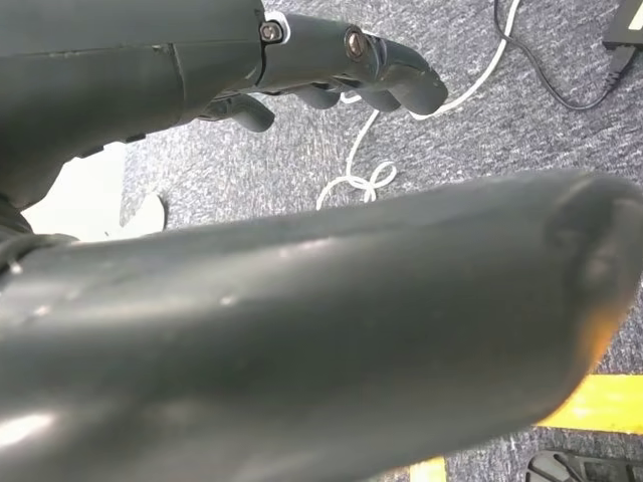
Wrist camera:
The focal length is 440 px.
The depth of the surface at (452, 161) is 608 mm.
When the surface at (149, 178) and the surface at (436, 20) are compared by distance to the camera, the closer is the surface at (436, 20).
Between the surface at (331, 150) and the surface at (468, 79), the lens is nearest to the surface at (468, 79).
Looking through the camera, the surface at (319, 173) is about 765 mm away.
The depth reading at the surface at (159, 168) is 1135 mm.
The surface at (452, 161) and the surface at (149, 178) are 854 mm apart.
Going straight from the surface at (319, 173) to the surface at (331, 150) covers 44 mm.
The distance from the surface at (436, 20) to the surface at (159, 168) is 777 mm.
